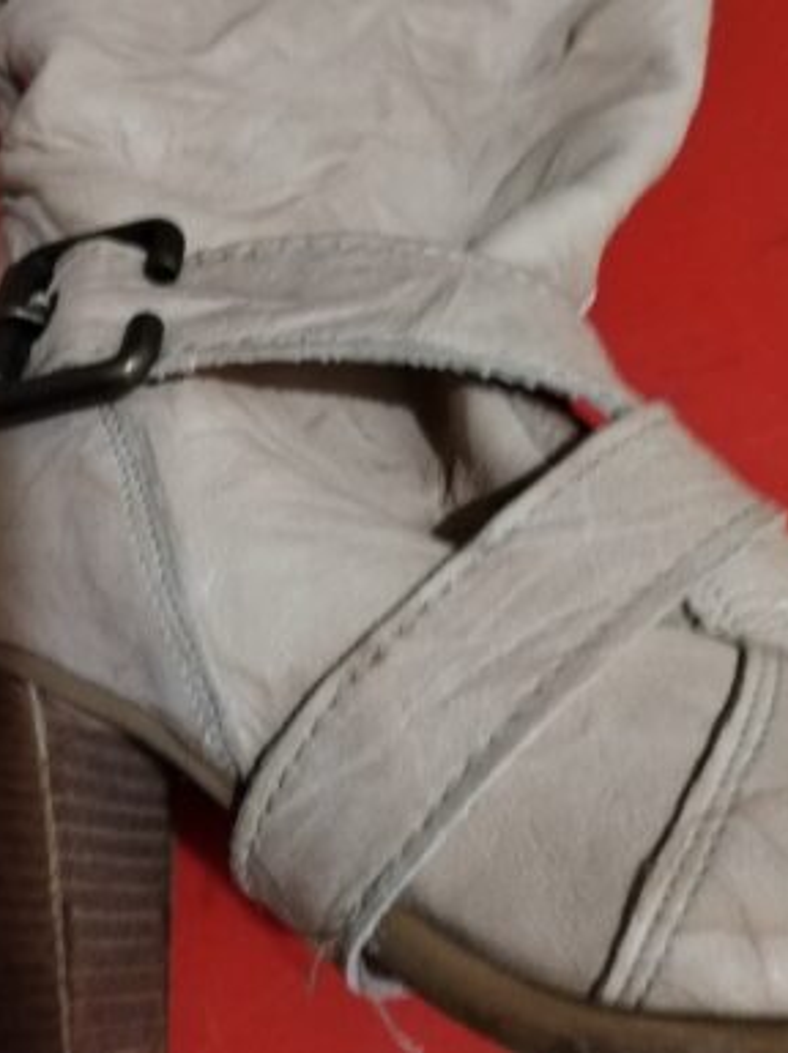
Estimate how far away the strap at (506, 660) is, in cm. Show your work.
Edges: (693, 440), (274, 914)
Physical size ≈ 11.5 cm
Apparent size = sqrt((693 - 274)^2 + (914 - 440)^2) = 633 px
Focal length ≈ 1050 px
Depth = focal length * physical size / apparent size = 1050 * 11.5 / 633 = 19.1 cm
